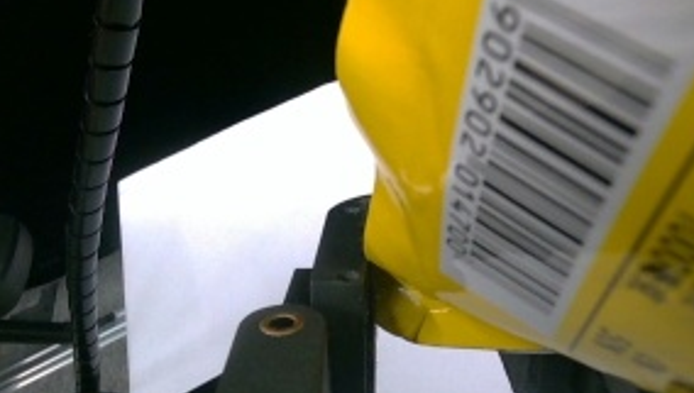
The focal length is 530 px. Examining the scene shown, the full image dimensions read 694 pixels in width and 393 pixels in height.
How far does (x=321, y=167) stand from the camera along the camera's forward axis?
0.36 metres

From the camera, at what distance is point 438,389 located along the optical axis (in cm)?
22.3

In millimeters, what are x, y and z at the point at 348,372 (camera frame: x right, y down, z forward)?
(0, 27, 80)

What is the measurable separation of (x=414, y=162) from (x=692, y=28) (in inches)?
1.48

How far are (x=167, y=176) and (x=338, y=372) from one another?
0.36m

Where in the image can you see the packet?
(629, 142)

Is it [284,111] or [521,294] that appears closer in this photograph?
[521,294]

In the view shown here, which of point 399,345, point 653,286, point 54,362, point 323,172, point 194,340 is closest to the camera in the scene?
point 653,286

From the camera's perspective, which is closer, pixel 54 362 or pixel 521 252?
pixel 521 252

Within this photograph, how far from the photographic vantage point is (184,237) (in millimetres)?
358

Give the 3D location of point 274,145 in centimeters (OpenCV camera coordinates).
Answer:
(-5.3, -3.8, 40.3)

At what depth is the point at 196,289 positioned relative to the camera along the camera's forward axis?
1.044 ft

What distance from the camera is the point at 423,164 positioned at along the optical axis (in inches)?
2.90

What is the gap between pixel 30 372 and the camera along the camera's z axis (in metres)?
1.29

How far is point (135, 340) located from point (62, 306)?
125.1cm

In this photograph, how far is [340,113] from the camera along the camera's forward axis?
1.327 ft

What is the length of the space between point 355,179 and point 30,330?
1254 millimetres

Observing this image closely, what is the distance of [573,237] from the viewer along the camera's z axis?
0.06 metres
